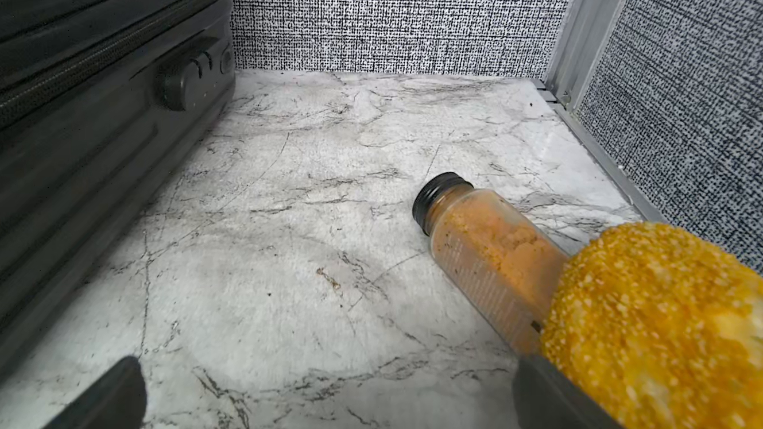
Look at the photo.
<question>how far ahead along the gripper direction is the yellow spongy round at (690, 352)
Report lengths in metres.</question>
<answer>About 0.020 meters, forward only.</answer>
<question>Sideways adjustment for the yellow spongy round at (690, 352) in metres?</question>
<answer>0.109 meters to the right, approximately.</answer>
